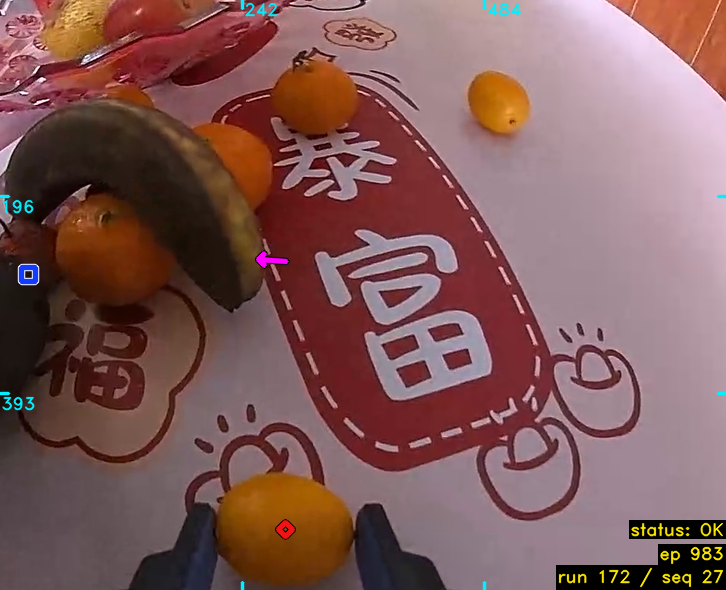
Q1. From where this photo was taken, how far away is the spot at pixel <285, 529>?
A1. That's 95 millimetres.

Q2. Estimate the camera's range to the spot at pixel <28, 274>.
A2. Around 131 millimetres.

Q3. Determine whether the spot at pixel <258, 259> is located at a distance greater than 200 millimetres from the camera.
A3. No.

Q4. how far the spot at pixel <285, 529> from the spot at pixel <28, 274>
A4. I'd say 125 millimetres.

